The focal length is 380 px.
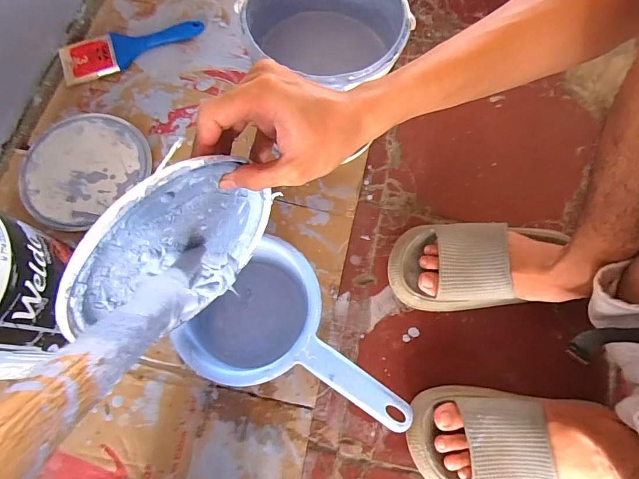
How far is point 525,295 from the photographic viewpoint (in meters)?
0.459

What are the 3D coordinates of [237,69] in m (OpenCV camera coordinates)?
(-0.130, -0.268, 0.605)

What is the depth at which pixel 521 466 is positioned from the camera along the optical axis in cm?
39.2

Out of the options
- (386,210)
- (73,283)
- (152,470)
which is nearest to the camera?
(73,283)

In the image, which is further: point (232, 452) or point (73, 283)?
point (232, 452)

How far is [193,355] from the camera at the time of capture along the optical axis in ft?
1.209

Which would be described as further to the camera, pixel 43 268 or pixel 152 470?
pixel 152 470

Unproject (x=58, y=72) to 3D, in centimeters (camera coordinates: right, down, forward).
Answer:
(-40.1, -25.7, 59.0)

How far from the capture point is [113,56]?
0.586 meters

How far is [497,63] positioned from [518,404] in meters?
0.352

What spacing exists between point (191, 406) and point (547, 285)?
43.8 cm

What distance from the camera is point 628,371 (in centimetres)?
37.2

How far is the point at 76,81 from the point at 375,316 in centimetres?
56.3

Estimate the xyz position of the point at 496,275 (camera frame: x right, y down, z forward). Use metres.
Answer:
(0.207, 0.043, 0.449)

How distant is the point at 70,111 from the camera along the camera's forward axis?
0.571 metres

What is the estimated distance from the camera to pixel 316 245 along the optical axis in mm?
521

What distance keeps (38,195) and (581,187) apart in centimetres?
75.7

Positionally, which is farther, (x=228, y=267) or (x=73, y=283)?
(x=228, y=267)

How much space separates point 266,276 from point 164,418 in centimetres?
20.7

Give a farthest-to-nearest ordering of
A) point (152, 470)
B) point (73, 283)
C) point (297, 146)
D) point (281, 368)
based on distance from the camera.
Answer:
point (152, 470)
point (281, 368)
point (297, 146)
point (73, 283)

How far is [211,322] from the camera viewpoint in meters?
0.417

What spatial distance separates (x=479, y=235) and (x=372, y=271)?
14.2 centimetres

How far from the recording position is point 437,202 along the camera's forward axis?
0.548 metres
